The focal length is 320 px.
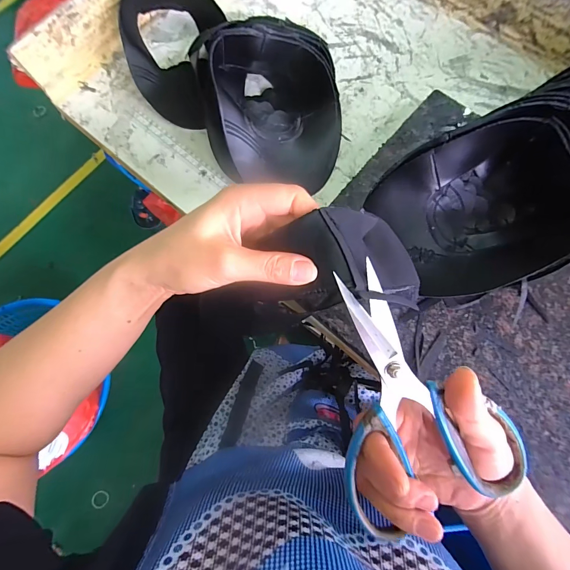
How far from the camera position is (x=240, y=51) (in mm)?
399

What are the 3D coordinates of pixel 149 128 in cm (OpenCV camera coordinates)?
(-20.0, -23.1, 45.8)

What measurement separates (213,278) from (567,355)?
40.8 cm

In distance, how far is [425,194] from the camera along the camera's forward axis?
1.156 ft

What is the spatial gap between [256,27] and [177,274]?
0.344 m

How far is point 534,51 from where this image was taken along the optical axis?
50.3 cm

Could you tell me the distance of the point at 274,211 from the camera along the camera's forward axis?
21.4cm

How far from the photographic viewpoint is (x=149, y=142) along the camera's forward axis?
1.483 feet

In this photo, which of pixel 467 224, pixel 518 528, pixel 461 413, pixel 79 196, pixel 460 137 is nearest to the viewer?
pixel 461 413

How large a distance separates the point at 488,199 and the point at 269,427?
39.6 cm

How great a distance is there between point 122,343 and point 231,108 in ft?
0.975

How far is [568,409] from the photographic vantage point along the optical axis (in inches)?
14.24

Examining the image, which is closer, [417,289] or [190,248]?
[190,248]

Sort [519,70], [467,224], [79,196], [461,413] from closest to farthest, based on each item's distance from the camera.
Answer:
1. [461,413]
2. [467,224]
3. [519,70]
4. [79,196]

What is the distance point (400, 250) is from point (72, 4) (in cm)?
54.0

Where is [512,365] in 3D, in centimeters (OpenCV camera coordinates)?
(25.2, 8.9, 37.1)

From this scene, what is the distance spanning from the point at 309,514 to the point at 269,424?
0.247 metres

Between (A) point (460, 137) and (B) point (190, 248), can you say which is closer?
(B) point (190, 248)

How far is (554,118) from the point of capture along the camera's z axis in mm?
273

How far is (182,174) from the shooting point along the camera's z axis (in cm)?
43.9

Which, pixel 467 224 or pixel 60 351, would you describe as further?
pixel 467 224

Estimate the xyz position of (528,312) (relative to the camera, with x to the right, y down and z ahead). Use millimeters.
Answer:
(280, 31, 383)

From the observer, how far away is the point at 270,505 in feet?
0.746
